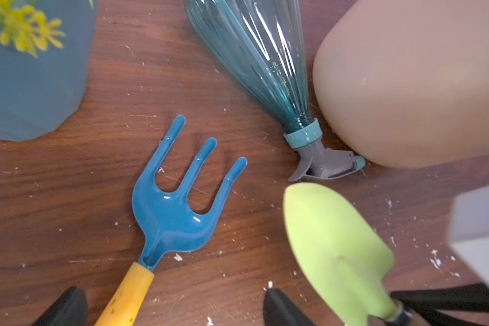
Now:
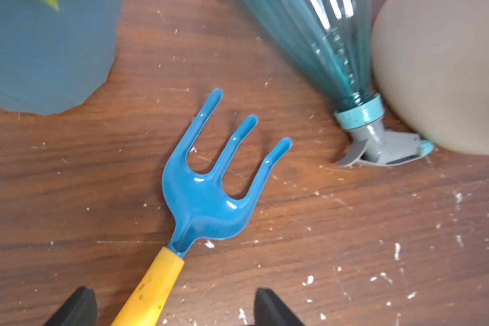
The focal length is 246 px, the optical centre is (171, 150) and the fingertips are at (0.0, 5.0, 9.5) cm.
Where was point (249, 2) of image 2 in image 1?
[207, 39]
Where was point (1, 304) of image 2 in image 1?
out of view
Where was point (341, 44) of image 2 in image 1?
[283, 77]
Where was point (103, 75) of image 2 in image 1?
[75, 104]
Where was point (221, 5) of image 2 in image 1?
[183, 41]
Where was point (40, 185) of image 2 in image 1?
[12, 209]
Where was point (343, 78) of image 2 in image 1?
[288, 105]
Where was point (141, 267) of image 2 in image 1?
[112, 284]
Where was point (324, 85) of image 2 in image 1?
[273, 111]
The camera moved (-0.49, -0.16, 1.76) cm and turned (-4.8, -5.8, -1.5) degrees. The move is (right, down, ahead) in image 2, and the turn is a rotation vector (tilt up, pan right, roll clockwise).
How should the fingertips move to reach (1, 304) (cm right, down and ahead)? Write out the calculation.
Same point in image 1: out of view, so can't triangulate
Depth ≈ 14.8 cm
Right of the camera ≈ -10.3 cm
Down from the camera ≈ 8.6 cm
From the fingertips = (right, down, depth) − fingertips = (-10.3, 8.6, 14.8) − (0.0, 5.0, 9.5) = (-10.3, 3.6, 5.3) cm
Would the fingertips close on that exact spot? no
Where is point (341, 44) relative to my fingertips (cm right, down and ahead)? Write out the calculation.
Same point in image 1: (283, 77)
Lens distortion: small
Corrected for the turn = (283, 77) rotated by (4.8, 5.8, 1.5) degrees = (321, 53)
Disparity in x = 321 − 341 = -20 px
Pixels from centre = 321 − 171 = 150 px
Depth = (focal length × move right − pixels from centre × move ahead) / disparity = (246 × (-0.49) − 150 × 1.76) / (-20) = (-120.54 − 264) / (-20) = -384.54 / (-20) = 19.2 cm
Right of the camera ≈ 13.4 cm
Down from the camera ≈ -7.9 cm
From the fingertips = (right, down, depth) − fingertips = (13.4, -7.9, 19.2) − (0.0, 5.0, 9.5) = (13.4, -12.9, 9.7) cm
Would the fingertips close on that exact spot? no
